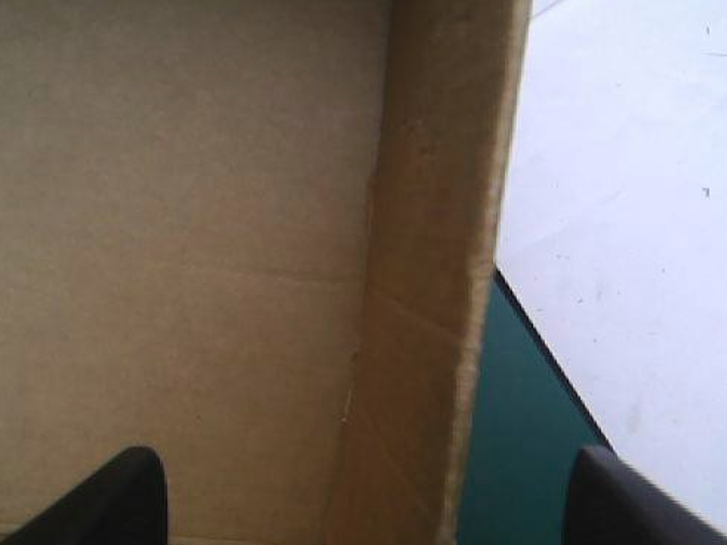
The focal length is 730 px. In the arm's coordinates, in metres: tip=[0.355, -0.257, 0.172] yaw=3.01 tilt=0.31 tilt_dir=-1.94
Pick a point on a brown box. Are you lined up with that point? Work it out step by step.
Brown box: pixel (107, 211)
Spot straight below the gripper: (336, 400)
Offset right in the picture ~ -0.063 m
Offset up in the picture ~ 0.052 m
Picture right, in the arm's axes = (cos(yaw), sin(yaw)) = (cos(3.01), sin(3.01)) = (-0.991, 0.131)
Picture up, in the arm's axes = (-sin(yaw), cos(yaw)) = (-0.131, -0.991)
Move = offset right * picture right + offset up * picture up = -0.063 * (-0.991, 0.131) + 0.052 * (-0.131, -0.991) = (0.056, -0.060) m
New position = tip + move = (0.355, -0.257) + (0.056, -0.060) = (0.411, -0.317) m
Distance to move = sqrt(0.056**2 + (-0.060)**2) = 0.082 m
Lined up (within 0.02 m)? 0.082 >= 0.02, so no
